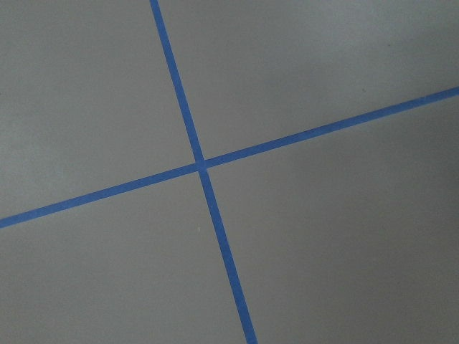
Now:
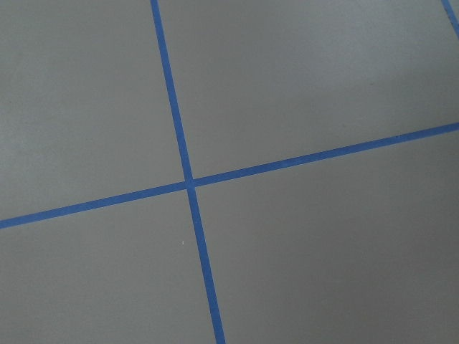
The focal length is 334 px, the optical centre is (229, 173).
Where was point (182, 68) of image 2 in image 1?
[183, 44]
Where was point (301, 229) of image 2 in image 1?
[328, 205]
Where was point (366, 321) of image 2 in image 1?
[411, 300]
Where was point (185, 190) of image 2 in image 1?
[196, 173]
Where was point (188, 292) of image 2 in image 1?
[209, 283]
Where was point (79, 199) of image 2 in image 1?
[81, 191]
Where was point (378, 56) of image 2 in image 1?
[393, 16]
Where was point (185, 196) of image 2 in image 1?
[197, 179]
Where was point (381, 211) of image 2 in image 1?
[414, 178]
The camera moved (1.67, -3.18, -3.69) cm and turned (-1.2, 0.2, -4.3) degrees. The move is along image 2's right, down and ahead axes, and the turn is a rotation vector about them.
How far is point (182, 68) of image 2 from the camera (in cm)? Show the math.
Same point in image 1: (183, 44)
Lens distortion: small
With the camera's turn undone = (183, 44) rotated by (1.2, -0.2, 4.3) degrees = (192, 33)
Parallax in y = 33 − 68 = -35 px
Pixels from centre = 33 − 173 = -140 px
Depth = (focal length × move down − pixels from centre × move ahead) / parallax = (334 × (-3.18) − (-140) × (-3.69)) / (-35) = (-1062.12 − 516.6) / (-35) = -1578.72 / (-35) = 45.1 cm
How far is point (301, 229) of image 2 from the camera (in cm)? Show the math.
Same point in image 1: (328, 205)
Lens distortion: small
With the camera's turn undone = (328, 205) rotated by (1.2, -0.2, 4.3) degrees = (324, 205)
Parallax in y = 205 − 229 = -24 px
Pixels from centre = 205 − 173 = 32 px
Depth = (focal length × move down − pixels from centre × move ahead) / parallax = (334 × (-3.18) − 32 × (-3.69)) / (-24) = (-1062.12 − (-118.08)) / (-24) = -944.04 / (-24) = 39.3 cm
